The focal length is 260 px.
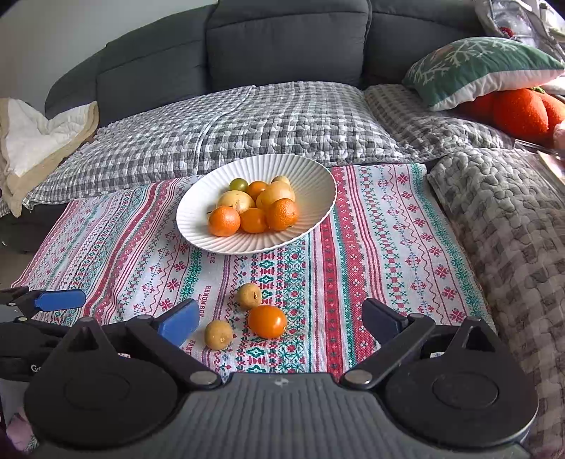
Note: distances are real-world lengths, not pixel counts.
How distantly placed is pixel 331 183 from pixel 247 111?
351 millimetres

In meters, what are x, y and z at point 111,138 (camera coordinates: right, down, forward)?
(-0.584, -0.351, 0.726)

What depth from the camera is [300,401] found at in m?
0.049

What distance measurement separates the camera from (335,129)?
0.420 meters

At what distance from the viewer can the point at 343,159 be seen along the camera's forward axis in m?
0.395

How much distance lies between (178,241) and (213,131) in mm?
258

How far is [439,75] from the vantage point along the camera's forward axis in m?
0.367

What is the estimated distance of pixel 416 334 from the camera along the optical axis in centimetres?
7.3

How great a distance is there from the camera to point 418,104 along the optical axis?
50.6 cm

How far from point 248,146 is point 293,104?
0.221 meters

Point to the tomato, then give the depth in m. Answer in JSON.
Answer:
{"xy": [267, 321], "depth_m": 0.221}

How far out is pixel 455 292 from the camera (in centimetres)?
22.1

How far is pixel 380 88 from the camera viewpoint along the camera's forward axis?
26.36 inches

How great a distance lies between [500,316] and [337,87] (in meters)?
0.729

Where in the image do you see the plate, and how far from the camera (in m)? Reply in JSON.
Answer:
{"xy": [198, 219], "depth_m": 0.334}

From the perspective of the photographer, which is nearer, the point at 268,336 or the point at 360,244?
the point at 268,336

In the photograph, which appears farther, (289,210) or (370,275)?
(289,210)

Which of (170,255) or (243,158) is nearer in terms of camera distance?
(170,255)

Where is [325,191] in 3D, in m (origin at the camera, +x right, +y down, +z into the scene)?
(0.057, -0.060, 0.322)
